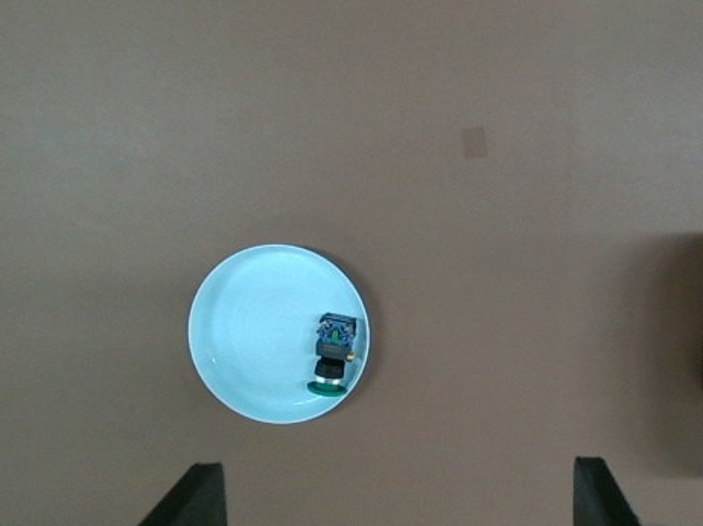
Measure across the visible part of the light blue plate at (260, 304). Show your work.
True size ≈ 18.4 cm
Edge pixels: (279, 245), (279, 423)
Size in the image = 423 - 245 = 178 px
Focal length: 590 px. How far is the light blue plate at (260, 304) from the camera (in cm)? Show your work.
Depth = focal length * true size / size in the image = 590 * 18.4 / 178 = 61.0 cm
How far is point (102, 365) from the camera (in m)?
0.620
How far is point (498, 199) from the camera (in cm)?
59.2
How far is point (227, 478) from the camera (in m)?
0.628
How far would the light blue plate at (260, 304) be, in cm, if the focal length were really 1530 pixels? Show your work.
Depth = focal length * true size / size in the image = 1530 * 18.4 / 178 = 158.2 cm
